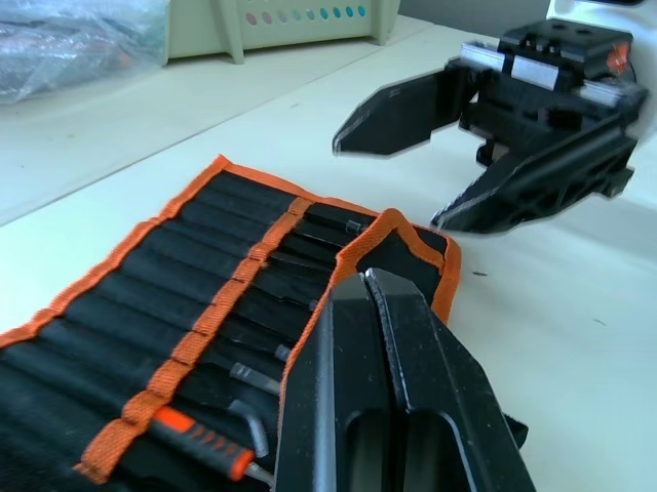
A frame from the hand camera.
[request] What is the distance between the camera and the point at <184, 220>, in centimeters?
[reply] 24.0cm.
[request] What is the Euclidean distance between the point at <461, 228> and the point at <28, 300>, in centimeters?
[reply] 20.5cm.
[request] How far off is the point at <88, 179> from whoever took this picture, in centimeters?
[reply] 28.1cm.
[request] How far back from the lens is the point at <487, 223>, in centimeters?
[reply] 13.4cm.
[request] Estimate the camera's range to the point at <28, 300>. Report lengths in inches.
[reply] 7.8in.
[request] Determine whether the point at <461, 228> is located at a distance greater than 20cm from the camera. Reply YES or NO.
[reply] NO.
